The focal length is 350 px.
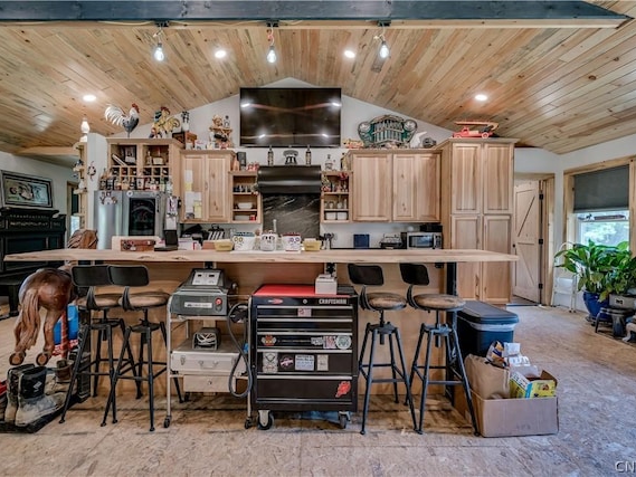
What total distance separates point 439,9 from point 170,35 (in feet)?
8.89

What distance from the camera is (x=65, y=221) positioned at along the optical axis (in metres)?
6.72

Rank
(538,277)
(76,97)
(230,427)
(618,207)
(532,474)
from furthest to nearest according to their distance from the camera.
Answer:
(538,277) → (618,207) → (76,97) → (230,427) → (532,474)

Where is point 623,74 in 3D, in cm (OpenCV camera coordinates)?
(297, -160, 353)

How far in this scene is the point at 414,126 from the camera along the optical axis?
18.5ft

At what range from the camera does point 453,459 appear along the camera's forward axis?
2056 millimetres

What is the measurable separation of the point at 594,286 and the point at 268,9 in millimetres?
5206

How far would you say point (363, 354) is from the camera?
265 centimetres

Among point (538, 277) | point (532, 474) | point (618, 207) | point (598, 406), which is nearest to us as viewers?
point (532, 474)

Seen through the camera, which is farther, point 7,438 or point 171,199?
point 171,199

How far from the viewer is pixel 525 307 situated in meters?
6.00

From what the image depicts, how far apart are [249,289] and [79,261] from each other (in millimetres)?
1343

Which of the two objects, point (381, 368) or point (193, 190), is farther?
point (193, 190)

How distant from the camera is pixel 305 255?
2358 millimetres

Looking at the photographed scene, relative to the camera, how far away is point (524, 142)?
568 centimetres

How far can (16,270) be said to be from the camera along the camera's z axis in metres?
5.44

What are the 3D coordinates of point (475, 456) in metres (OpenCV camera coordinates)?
(0.92, 1.29, 2.09)

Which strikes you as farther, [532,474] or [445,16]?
[445,16]

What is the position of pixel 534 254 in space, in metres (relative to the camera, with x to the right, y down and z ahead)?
(3.85, 0.28, 6.37)

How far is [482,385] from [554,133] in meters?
4.38

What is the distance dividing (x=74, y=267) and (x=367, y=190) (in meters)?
3.88

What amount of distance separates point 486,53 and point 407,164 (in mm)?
1804

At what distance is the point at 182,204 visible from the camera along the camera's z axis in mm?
5033
